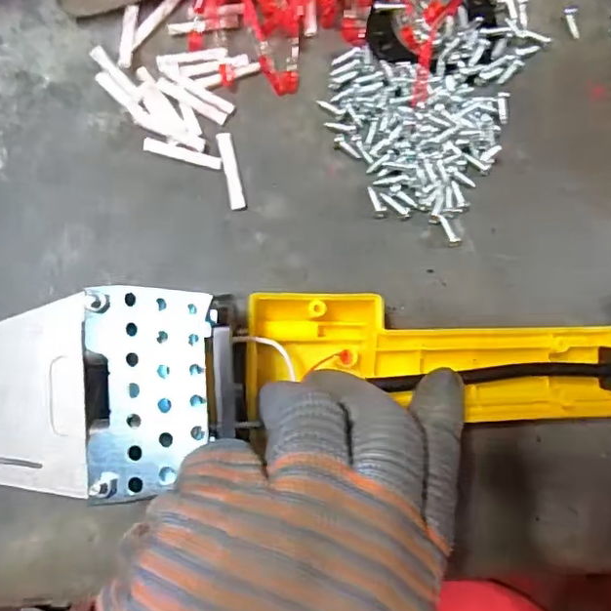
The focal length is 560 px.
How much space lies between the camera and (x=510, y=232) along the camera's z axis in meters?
0.238

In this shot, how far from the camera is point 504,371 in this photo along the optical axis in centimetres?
22.0

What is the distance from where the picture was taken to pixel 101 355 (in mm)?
186

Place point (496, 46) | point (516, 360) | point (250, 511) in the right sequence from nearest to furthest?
point (250, 511) < point (516, 360) < point (496, 46)

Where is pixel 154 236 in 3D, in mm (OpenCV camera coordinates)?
(-61, -28, 222)

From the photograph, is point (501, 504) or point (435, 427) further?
point (501, 504)

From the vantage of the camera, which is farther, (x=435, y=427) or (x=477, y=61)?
(x=477, y=61)

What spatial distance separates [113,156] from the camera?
0.730ft

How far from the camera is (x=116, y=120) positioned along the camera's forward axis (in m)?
0.224

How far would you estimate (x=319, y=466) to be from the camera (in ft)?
0.468

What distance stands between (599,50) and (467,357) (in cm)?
15.9

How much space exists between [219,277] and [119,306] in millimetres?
47

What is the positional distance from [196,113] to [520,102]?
0.462 feet

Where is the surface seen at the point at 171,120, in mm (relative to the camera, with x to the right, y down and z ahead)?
(-55, -76, 225)

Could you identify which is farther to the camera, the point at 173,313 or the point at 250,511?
the point at 173,313

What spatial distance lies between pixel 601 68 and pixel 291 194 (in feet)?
0.507

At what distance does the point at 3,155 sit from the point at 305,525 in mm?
186

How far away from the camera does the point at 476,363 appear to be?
0.710 feet

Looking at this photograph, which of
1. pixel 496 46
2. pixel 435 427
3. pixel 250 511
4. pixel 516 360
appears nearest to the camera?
pixel 250 511

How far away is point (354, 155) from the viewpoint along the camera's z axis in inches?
9.15

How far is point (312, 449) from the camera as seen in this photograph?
5.72 inches

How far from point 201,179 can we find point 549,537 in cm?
20.0

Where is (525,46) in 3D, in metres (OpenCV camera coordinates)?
(0.098, -0.116, 0.247)
